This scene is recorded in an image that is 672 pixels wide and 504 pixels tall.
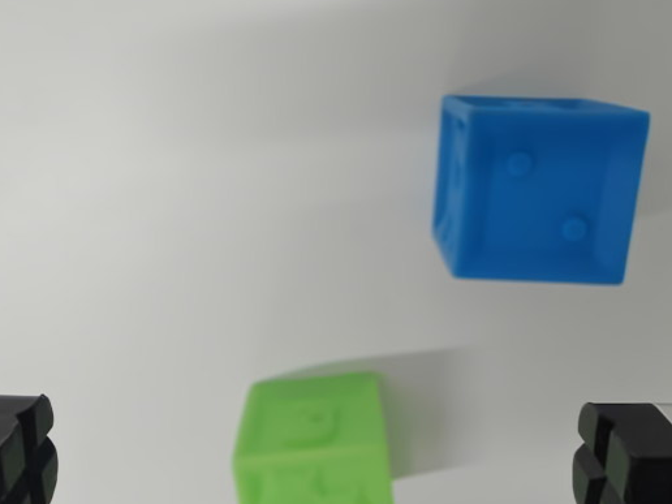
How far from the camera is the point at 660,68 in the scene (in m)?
0.242

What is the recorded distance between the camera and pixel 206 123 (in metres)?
0.247

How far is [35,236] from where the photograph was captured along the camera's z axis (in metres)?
0.258

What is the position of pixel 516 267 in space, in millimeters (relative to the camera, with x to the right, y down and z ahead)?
(56, 5, 206)

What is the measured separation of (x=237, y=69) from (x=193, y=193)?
1.96 inches

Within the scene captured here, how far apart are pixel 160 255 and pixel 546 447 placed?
0.590ft

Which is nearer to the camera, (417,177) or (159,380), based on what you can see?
(417,177)

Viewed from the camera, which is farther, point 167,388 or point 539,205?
point 167,388

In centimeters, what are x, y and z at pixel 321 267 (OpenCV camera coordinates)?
(-0.6, 0.6, 26.2)

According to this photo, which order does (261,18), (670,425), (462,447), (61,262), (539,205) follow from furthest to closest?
(462,447), (61,262), (261,18), (539,205), (670,425)

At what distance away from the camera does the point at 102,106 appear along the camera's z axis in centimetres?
24.5

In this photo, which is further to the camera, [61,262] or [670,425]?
[61,262]

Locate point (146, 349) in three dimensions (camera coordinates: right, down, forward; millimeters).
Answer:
(-78, 40, 272)

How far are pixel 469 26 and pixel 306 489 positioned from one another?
173 millimetres

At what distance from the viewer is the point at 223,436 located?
0.282 meters

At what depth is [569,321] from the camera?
0.880 feet

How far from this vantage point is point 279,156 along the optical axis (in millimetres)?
250

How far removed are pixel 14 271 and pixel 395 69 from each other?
0.168 m

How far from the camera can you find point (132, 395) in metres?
0.277

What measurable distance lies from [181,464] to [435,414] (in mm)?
111

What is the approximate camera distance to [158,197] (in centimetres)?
25.4

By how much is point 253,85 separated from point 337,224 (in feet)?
0.202

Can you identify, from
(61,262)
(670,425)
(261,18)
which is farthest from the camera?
(61,262)
